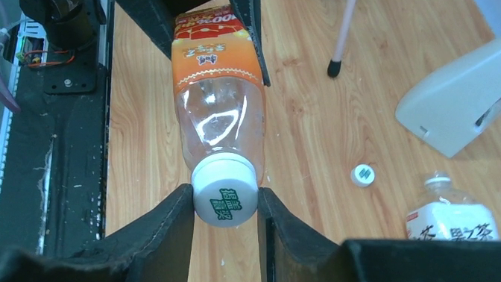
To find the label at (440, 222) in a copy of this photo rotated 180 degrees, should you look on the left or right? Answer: Left.
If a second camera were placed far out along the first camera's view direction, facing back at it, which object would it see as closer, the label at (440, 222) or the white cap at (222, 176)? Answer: The label.
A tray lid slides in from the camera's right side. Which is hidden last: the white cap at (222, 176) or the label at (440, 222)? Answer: The white cap.
